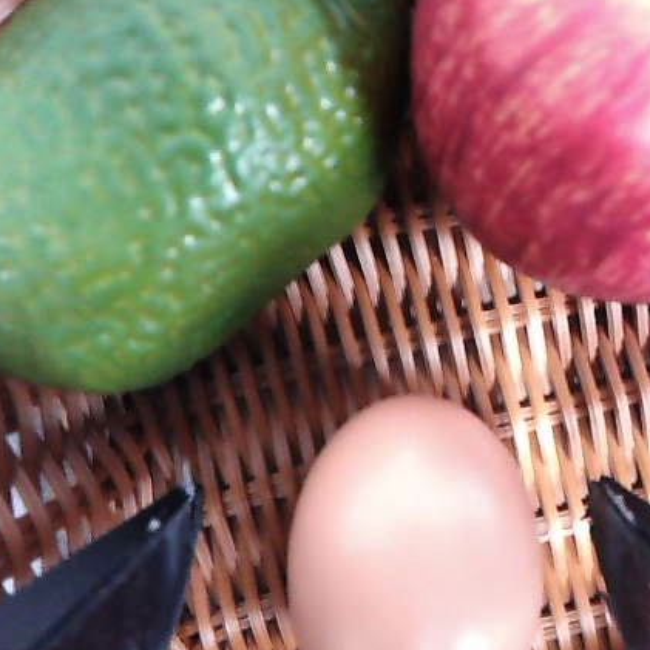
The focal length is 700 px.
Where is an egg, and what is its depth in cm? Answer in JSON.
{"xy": [416, 584], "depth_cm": 10.3}
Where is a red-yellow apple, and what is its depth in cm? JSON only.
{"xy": [649, 132], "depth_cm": 6.9}
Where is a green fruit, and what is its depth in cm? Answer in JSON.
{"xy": [172, 132], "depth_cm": 8.3}
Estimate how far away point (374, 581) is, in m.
0.10
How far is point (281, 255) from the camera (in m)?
0.10
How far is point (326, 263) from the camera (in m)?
0.14
